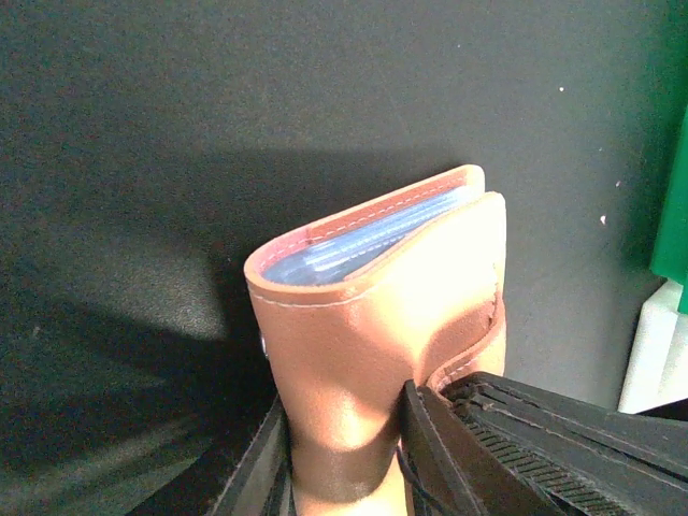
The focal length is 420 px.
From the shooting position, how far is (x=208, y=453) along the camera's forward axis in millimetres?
61

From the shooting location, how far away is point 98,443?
70 millimetres

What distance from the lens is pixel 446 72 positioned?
3.91 inches

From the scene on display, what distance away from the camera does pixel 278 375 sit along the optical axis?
0.08m

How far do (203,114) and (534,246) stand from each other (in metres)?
0.12

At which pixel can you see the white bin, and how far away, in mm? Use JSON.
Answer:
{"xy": [656, 355], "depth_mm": 266}

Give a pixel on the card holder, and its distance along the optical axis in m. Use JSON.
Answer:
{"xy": [376, 311], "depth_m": 0.078}

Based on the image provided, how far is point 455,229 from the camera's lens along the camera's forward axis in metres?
0.10

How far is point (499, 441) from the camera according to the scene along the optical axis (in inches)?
3.54

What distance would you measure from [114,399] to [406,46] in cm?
8.9

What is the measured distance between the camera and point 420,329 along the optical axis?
91mm

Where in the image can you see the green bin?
(673, 204)

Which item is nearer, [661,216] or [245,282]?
[245,282]

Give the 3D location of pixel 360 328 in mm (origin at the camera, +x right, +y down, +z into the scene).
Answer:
(3, 12, 76)

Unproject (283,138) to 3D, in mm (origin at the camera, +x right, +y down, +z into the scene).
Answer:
(-11, -23, 77)

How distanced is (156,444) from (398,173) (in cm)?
7.5

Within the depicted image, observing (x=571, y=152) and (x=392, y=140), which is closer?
(x=392, y=140)

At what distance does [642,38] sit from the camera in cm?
16.1

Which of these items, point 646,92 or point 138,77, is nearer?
point 138,77

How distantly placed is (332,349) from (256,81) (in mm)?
48
